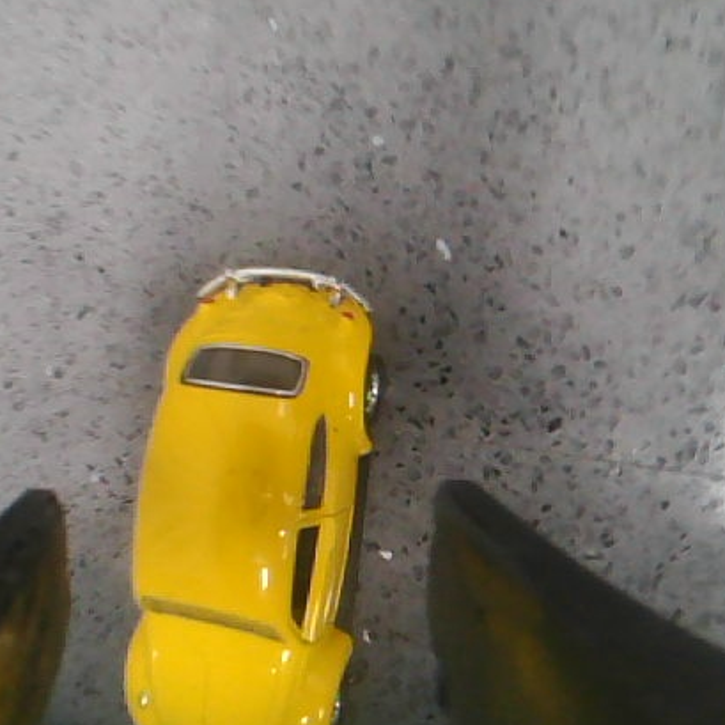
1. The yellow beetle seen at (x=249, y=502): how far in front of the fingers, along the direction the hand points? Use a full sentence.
The forward distance from the fingertips along the gripper's pointing direction to the yellow beetle seen at (x=249, y=502) is 5.0cm.
